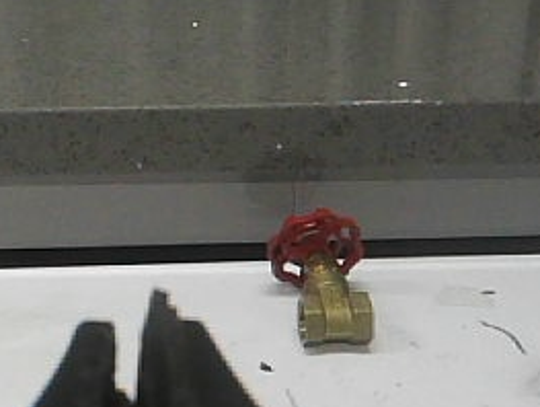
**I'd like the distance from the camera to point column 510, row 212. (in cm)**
61.5cm or so.

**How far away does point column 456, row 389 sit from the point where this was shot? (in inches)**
19.0in, roughly.

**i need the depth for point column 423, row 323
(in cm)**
It's roughly 53.7cm from the lens.

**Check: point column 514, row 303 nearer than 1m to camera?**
Yes.

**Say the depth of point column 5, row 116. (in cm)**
I'd say 54.2cm.

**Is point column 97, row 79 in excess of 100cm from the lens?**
No.

